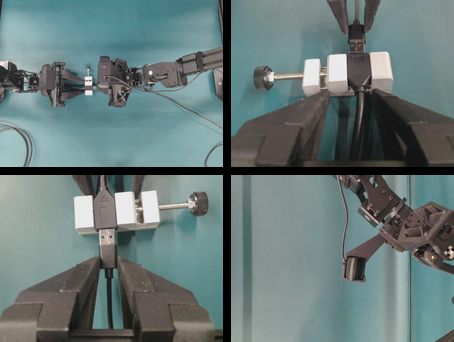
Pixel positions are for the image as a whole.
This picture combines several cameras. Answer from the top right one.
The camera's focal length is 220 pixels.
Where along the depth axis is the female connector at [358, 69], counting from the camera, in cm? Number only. 14.3
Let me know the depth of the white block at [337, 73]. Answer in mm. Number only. 137
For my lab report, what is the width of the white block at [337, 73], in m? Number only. 0.013
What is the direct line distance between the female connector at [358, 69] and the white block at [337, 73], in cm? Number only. 1.5
